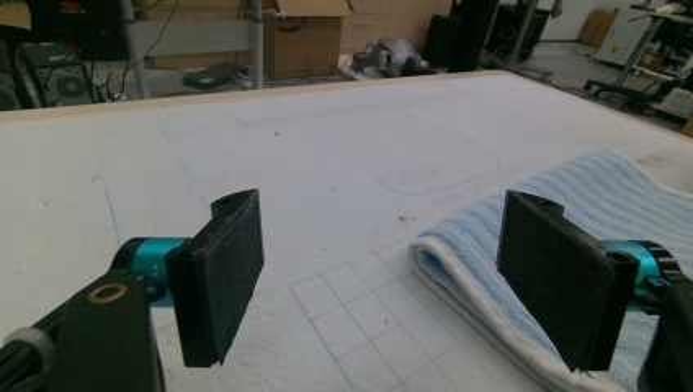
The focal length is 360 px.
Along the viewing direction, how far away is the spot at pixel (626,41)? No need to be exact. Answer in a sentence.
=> I'd say 355cm.
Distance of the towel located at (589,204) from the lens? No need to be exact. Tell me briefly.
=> 30cm, roughly.
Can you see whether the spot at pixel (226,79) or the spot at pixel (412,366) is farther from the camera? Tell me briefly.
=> Farther: the spot at pixel (226,79)
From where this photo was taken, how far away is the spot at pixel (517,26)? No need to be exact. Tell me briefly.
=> About 336cm from the camera.
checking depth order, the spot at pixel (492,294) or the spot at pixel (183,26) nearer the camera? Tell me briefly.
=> The spot at pixel (492,294), it seems.
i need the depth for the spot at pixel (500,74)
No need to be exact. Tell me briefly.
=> Close to 65cm.
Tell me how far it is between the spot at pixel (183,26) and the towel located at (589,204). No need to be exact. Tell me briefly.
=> Just about 191cm.
